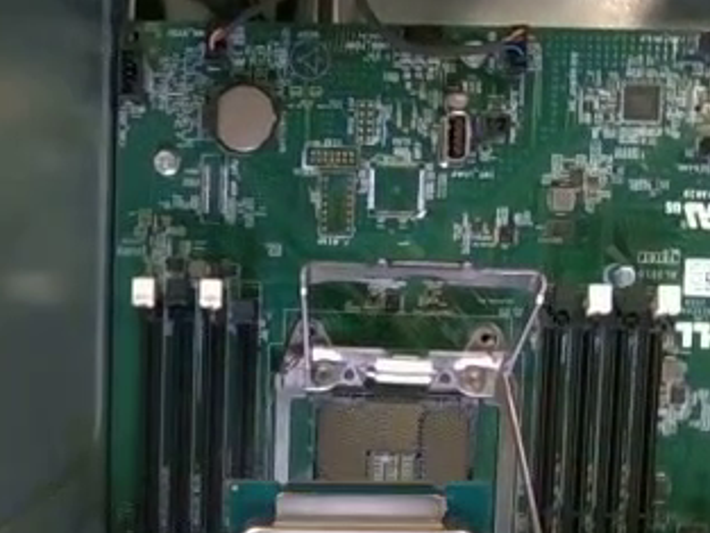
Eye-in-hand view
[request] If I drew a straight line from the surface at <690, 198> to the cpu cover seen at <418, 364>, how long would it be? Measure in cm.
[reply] 9.8 centimeters
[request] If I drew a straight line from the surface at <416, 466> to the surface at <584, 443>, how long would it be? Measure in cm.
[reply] 5.3 centimeters
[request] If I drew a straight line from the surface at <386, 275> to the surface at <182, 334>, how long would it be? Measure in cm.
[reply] 6.6 centimeters
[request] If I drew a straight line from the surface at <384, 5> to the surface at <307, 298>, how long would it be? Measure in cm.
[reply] 9.8 centimeters
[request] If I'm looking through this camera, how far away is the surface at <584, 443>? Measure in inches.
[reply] 11.1 inches
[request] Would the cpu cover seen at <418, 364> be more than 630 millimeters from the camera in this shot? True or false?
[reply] False
